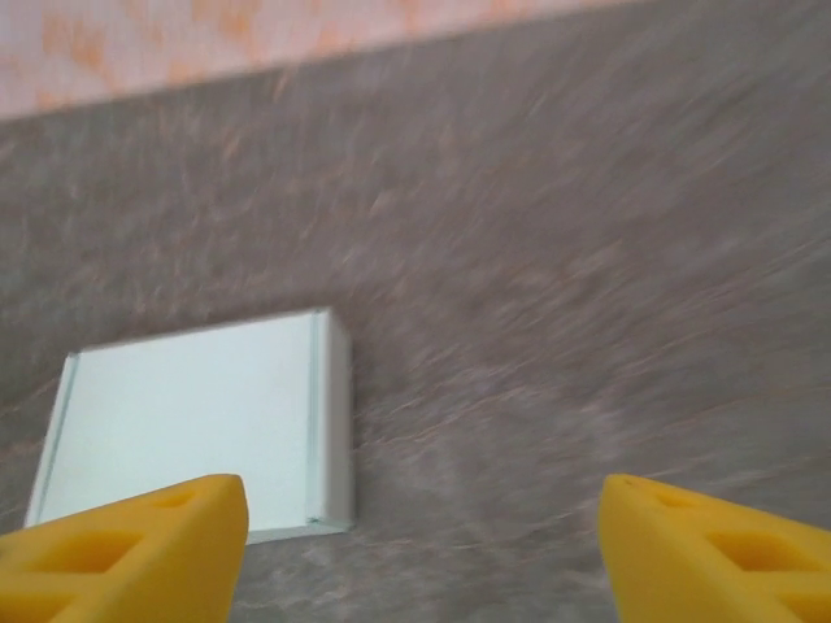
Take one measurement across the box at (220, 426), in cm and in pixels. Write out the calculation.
True size ≈ 15.9 cm
Endpoints: (48, 430), (349, 424)
Apparent size = sqrt((349 - 48)^2 + (430 - 424)^2) = 301 px
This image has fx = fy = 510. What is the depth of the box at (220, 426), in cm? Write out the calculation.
Distance from the camera = focal length * true size / apparent size = 510 * 15.9 / 301 = 26.9 cm
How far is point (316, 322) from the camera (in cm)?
25.8
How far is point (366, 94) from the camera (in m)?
0.378
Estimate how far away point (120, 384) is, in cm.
26.6
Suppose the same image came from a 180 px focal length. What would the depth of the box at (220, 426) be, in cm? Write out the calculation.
Distance from the camera = focal length * true size / apparent size = 180 * 15.9 / 301 = 9.5 cm
